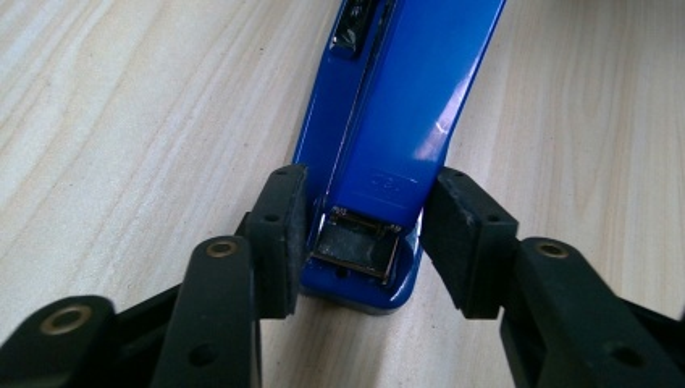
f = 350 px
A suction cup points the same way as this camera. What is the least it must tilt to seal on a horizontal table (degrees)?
About 21 deg.

